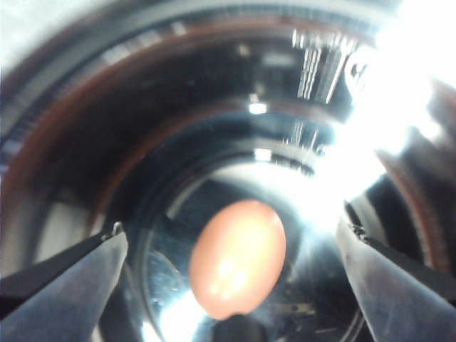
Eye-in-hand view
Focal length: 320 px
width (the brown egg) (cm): 4
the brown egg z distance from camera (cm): 14
